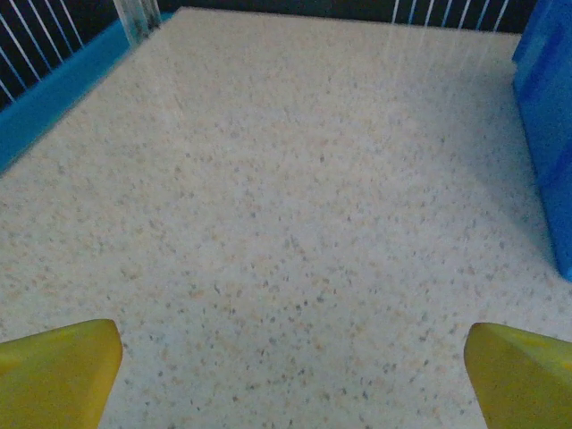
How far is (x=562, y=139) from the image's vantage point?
0.204 metres

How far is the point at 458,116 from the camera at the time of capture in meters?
0.282

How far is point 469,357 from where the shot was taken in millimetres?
92

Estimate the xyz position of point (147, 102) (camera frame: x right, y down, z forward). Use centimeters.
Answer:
(-12.1, -9.8, 30.4)

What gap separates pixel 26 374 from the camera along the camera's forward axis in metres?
0.064

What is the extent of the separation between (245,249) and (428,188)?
0.421 ft

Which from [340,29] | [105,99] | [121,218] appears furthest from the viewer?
[340,29]

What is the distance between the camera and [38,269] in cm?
19.8

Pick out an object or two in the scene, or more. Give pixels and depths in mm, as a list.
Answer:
- blue strip (54, 88): 353 mm

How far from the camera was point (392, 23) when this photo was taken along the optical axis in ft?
1.317

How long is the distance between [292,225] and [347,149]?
0.081 m

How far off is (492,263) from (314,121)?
0.536ft

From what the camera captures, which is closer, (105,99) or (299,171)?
(299,171)

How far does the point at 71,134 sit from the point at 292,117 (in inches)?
7.05

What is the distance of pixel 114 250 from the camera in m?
0.205

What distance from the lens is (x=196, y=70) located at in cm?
33.8

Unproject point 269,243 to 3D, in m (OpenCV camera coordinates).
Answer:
(-0.010, 0.017, 0.207)

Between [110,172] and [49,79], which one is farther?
[49,79]
